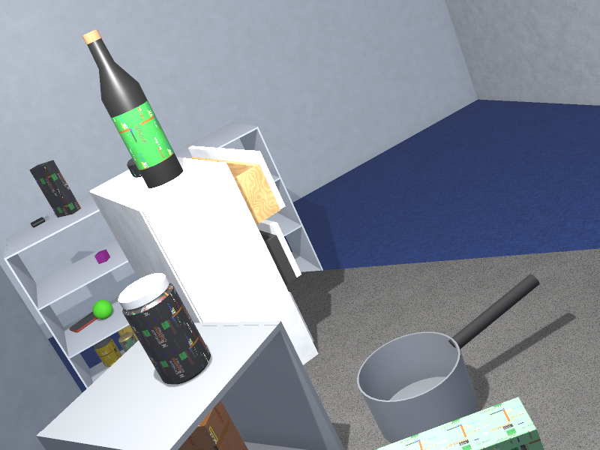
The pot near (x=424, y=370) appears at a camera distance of 1.19 m.
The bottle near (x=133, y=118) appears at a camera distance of 1.28 m.
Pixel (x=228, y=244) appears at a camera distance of 1.30 m.
